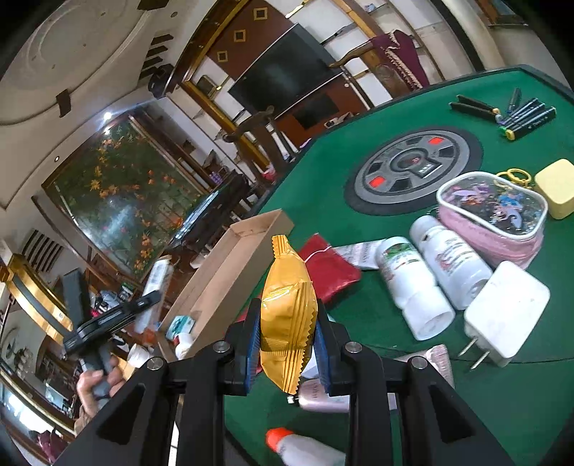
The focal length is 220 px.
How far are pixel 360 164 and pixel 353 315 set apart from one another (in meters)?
0.291

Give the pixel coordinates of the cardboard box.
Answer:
(230, 272)

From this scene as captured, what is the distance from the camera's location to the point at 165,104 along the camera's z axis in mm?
2631

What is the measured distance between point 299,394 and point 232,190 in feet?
6.392

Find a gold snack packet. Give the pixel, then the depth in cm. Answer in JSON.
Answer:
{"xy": [287, 308], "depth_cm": 9.5}

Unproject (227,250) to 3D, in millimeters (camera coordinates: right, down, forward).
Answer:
(-131, 6, 506)

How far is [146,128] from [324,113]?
2766mm

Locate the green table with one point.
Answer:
(502,394)

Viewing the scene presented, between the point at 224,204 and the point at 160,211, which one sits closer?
the point at 224,204

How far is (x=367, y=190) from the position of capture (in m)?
0.292

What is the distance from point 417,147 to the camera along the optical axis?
0.883 ft

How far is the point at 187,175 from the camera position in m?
3.166

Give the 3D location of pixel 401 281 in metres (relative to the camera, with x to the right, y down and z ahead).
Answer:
(0.078, 0.022, 0.129)

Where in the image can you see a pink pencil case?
(492, 212)

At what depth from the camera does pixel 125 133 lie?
2.428 m

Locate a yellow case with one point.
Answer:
(556, 186)

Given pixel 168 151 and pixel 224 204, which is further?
pixel 168 151

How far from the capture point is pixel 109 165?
2295mm

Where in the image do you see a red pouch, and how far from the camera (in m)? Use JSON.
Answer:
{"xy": [330, 269], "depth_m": 0.196}

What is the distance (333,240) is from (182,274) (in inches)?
112.15

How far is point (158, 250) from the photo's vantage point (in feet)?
9.041

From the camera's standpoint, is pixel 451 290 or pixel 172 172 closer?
pixel 451 290

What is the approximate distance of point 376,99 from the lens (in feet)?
5.610
